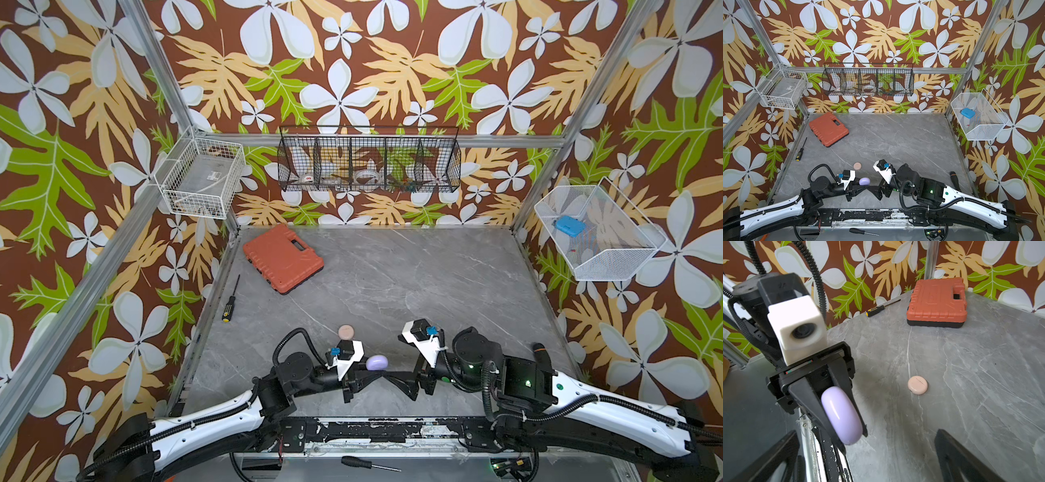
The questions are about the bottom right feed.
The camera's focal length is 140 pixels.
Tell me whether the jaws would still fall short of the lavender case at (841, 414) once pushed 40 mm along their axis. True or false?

False.

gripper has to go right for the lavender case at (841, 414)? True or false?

False.

